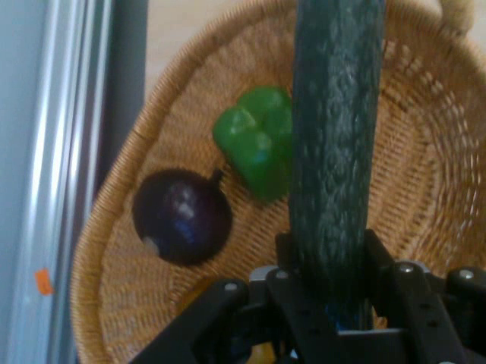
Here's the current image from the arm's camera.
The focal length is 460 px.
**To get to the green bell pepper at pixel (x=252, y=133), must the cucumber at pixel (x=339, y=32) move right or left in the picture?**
left

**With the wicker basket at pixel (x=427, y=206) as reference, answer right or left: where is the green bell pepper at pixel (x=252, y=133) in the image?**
left

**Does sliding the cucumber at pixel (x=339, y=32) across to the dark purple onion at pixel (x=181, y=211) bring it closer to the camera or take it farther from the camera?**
farther

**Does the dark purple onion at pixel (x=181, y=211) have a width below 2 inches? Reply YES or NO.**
NO

